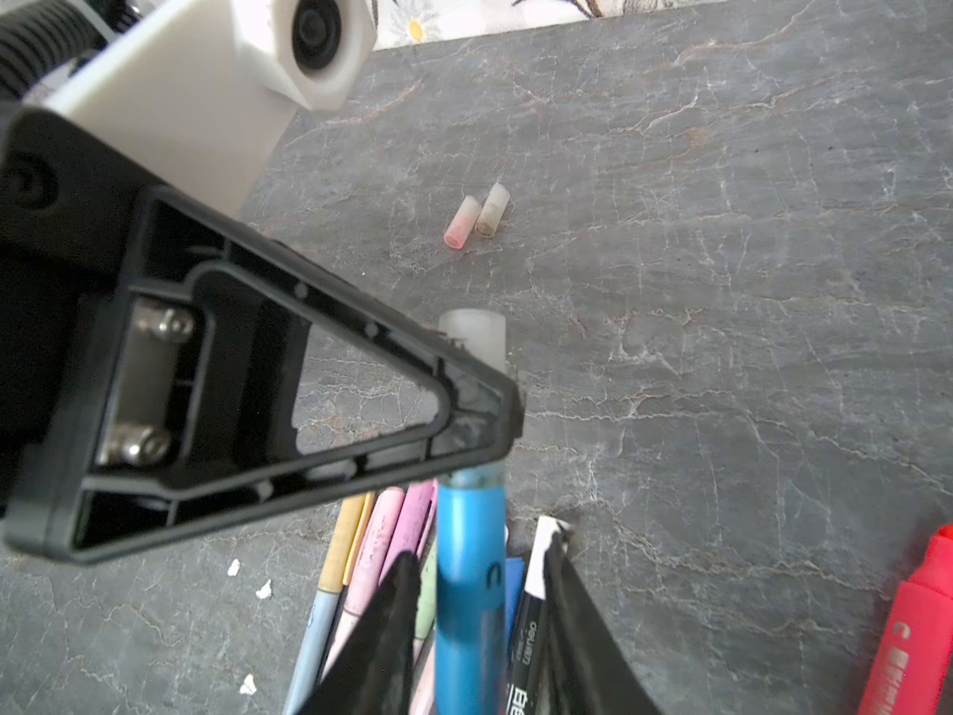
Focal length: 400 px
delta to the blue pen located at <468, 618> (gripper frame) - left 0.1 centimetres; down 0.0 centimetres; back 0.9 centimetres
